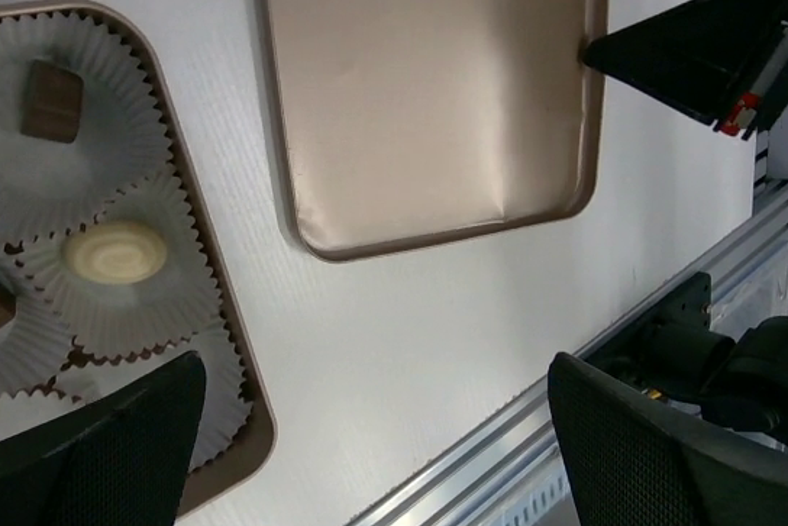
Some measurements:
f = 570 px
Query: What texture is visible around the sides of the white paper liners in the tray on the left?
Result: The sides of the paper liners are pleated with fine ridges.
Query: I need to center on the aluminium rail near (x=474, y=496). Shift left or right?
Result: right
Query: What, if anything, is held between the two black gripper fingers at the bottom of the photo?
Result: The gripper is not holding anything between its fingers.
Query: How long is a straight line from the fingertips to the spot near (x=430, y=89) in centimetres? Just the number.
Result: 20.8
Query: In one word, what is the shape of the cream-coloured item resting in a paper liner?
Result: Oval
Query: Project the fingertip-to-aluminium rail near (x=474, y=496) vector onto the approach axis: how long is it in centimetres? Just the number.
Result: 7.4
